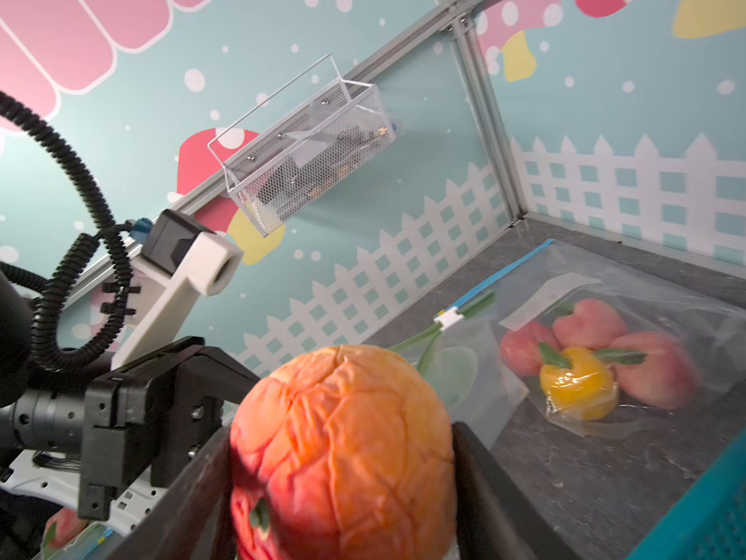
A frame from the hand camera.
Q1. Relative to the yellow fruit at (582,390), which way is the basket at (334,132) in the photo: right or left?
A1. left

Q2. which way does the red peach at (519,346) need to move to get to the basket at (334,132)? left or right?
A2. left

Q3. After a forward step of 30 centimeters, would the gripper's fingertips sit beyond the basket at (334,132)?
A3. no

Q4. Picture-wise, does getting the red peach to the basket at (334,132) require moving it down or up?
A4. up

